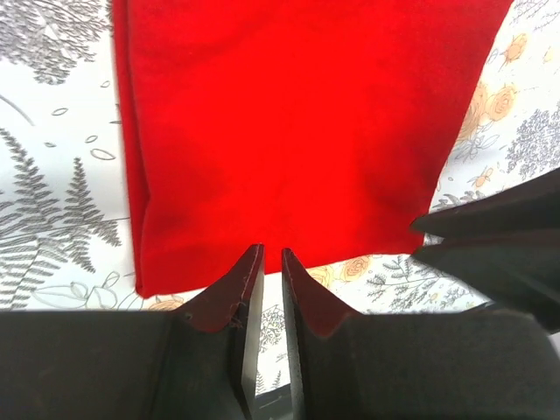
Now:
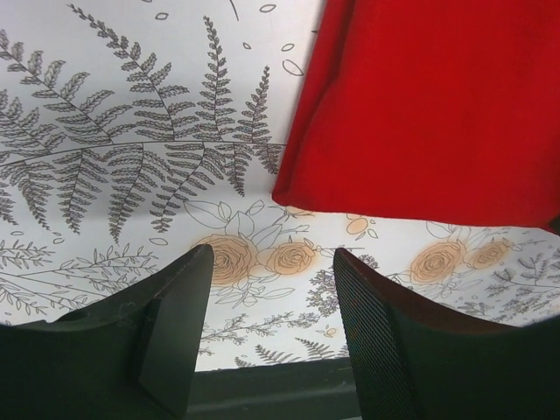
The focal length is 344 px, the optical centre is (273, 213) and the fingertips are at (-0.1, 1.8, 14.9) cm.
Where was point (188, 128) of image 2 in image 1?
[13, 224]
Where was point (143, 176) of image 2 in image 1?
out of view
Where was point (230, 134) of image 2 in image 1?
[60, 221]
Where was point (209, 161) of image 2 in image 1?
[46, 249]
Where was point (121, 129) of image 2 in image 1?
out of view
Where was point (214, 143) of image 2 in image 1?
[46, 232]
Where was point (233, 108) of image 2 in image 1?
[55, 199]
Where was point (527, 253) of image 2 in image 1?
[387, 257]
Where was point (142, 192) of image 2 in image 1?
out of view
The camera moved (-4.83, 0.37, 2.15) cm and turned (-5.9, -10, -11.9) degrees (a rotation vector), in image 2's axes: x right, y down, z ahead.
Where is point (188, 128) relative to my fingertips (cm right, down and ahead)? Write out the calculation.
Same point in image 1: (13, 224)
Lens distortion: small
With the camera's turn undone = (13, 224) rotated by (5.9, 10, 11.9) degrees = (101, 146)
Disparity in x = 101 - 188 = -87 px
Pixels from centre = 101 - 273 = -172 px
Depth = (focal length × move right - pixels from centre × move ahead) / disparity = (344 × (-4.83) - (-172) × 2.15) / (-87) = (-1661.52 - (-369.8)) / (-87) = -1291.72 / (-87) = 14.8 cm
Right of the camera = (x - centre x) × depth / focal length = (188 - 273) × 14.8 / 344 = -3.7 cm
Down from the camera = (y - centre y) × depth / focal length = (128 - 213) × 14.8 / 344 = -3.7 cm
From the fingertips = (right, down, depth) - fingertips = (-3.7, -3.7, 14.8) - (-0.1, 1.8, 14.9) = (-3.6, -5.5, -0.1) cm
Between the fingers? no
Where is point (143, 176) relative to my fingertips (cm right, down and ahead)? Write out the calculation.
Same point in image 1: out of view, so can't triangulate
Depth by eye ≈ 15.2 cm
Right of the camera = (x - centre x) × depth / focal length = (143 - 273) × 15.2 / 344 = -5.7 cm
Down from the camera = (y - centre y) × depth / focal length = (176 - 213) × 15.2 / 344 = -1.6 cm
From the fingertips = (right, down, depth) - fingertips = (-5.7, -1.6, 15.2) - (-0.1, 1.8, 14.9) = (-5.6, -3.4, 0.3) cm
Between the fingers? no
